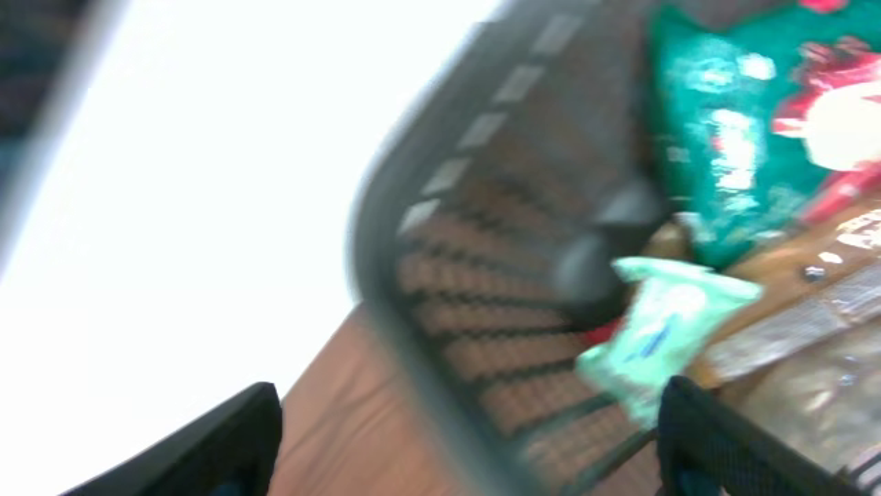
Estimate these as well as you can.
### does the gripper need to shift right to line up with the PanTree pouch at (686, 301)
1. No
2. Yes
2.

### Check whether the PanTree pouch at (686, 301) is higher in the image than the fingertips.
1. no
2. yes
2.

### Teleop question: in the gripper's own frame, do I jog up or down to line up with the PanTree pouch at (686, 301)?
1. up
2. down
2.

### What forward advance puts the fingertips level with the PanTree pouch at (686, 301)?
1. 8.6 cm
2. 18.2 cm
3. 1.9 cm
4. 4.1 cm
2.

